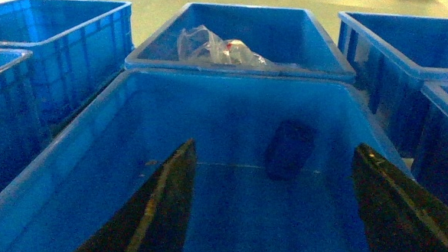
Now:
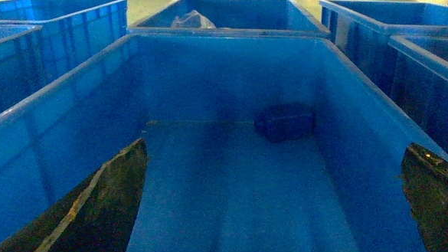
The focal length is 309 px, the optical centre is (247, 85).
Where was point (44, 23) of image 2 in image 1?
[36, 46]
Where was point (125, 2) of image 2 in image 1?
[129, 7]
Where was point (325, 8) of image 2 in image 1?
[344, 23]
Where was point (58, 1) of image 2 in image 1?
[58, 4]
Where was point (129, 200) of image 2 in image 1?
on the gripper
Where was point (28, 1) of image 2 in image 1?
[27, 3]
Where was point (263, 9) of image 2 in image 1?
[277, 20]
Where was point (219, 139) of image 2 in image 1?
[225, 190]
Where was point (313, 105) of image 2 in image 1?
[331, 156]
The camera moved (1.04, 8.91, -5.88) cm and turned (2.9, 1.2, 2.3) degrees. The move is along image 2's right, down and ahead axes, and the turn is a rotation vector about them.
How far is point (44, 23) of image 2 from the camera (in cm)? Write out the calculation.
In image 1: (36, 46)
Lens distortion: small
Corrected for the turn = (36, 46) rotated by (-2.9, -1.2, -2.3) degrees = (26, 70)
Disparity in y = 70 − 23 = 47 px
Pixels from centre = 70 − 85 = -15 px
Depth = (focal length × move down − pixels from centre × move ahead) ÷ disparity = (309 × 8.91 − (-15) × (-5.88)) ÷ 47 = (2753.19 − 88.2) ÷ 47 = 2664.99 ÷ 47 = 56.7 cm
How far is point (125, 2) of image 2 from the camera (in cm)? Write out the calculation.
In image 1: (129, 7)
Lens distortion: small
Corrected for the turn = (129, 7) rotated by (-2.9, -1.2, -2.3) degrees = (120, 28)
Disparity in y = 28 − 2 = 26 px
Pixels from centre = 28 − 85 = -57 px
Depth = (focal length × move down − pixels from centre × move ahead) ÷ disparity = (309 × 8.91 − (-57) × (-5.88)) ÷ 26 = (2753.19 − 335.16) ÷ 26 = 2418.03 ÷ 26 = 93.0 cm
